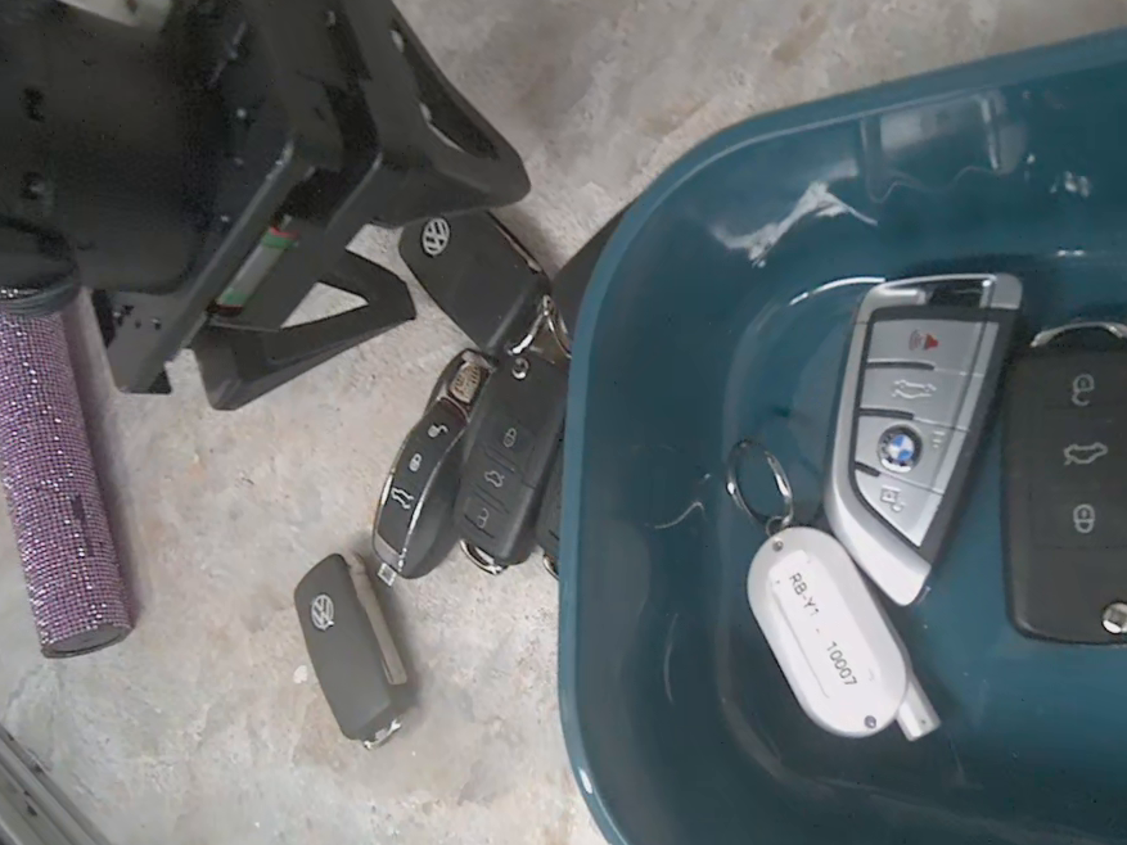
Which way should the camera pan to bring the silver fob to the middle of the frame: left or right? right
Does the right side of the frame lie nearer to the silver fob than the left side does? yes
